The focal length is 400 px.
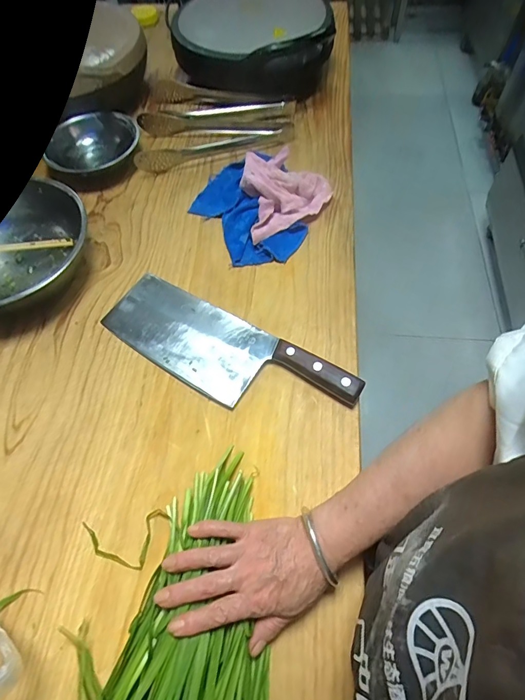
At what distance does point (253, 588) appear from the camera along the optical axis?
34.6 cm

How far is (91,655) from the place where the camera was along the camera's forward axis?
371 millimetres

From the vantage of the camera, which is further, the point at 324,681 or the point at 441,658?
the point at 324,681

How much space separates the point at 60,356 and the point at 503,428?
503 millimetres

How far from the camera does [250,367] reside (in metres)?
0.494

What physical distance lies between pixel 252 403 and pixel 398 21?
2388 mm

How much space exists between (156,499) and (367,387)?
1417 millimetres

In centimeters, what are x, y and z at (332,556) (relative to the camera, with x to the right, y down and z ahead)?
(5.9, 17.7, 34.5)

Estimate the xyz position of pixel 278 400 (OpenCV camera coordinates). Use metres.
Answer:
(0.019, 0.061, 0.485)

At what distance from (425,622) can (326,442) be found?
0.240m

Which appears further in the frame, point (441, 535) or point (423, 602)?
point (441, 535)

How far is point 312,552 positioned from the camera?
35.1 centimetres

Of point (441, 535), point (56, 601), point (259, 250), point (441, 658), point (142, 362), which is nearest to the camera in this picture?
point (441, 658)

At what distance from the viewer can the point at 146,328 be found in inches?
21.22

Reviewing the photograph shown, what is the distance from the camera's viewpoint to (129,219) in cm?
65.0

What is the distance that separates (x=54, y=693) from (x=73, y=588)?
0.266 ft

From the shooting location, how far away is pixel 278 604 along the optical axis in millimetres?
340

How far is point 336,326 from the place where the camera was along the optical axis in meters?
0.527

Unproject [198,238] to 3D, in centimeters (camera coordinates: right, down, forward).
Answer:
(-9.8, -17.2, 62.0)

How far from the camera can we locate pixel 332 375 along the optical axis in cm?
47.0

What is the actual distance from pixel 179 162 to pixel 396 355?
1193 millimetres

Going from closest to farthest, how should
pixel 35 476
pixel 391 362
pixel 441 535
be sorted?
pixel 441 535 → pixel 35 476 → pixel 391 362

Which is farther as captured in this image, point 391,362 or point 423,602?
point 391,362
